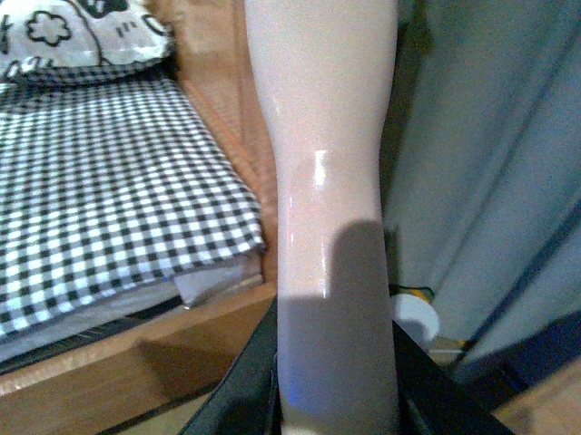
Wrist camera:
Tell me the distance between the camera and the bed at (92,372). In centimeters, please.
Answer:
The depth is 38.3 centimeters.
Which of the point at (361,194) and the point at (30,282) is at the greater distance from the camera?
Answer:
The point at (30,282) is more distant.
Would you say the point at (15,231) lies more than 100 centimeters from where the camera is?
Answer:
no
